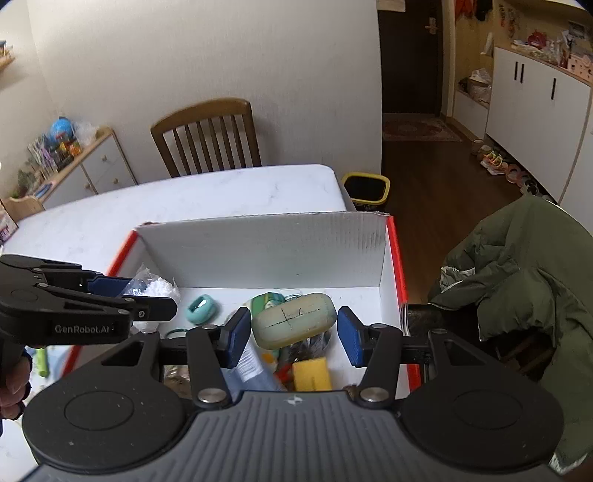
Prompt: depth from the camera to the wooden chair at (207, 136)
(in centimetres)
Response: Around 110.0 centimetres.

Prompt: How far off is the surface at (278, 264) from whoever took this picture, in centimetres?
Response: Around 30.1 centimetres.

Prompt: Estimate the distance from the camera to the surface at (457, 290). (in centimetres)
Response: Around 53.8 centimetres.

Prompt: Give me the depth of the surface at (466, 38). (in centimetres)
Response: Around 162.7 centimetres.

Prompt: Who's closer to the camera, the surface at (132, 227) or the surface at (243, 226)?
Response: The surface at (243, 226).

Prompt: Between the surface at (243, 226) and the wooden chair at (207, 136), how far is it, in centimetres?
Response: Around 100.6 centimetres.

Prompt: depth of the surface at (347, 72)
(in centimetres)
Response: Around 96.4 centimetres.

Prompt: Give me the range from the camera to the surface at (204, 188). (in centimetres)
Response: Around 52.4 centimetres.

